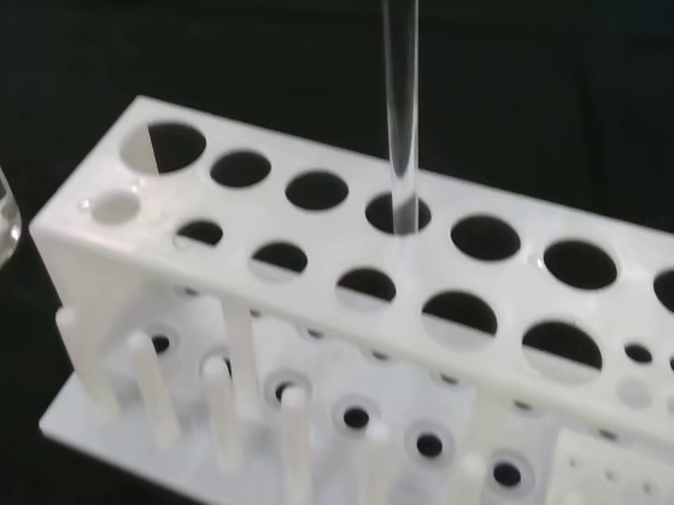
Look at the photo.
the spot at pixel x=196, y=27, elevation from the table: 0.000 m
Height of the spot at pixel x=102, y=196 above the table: 0.088 m
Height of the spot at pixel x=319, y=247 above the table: 0.089 m
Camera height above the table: 0.268 m
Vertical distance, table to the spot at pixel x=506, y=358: 0.090 m
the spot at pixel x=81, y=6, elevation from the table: 0.000 m
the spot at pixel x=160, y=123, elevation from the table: 0.085 m
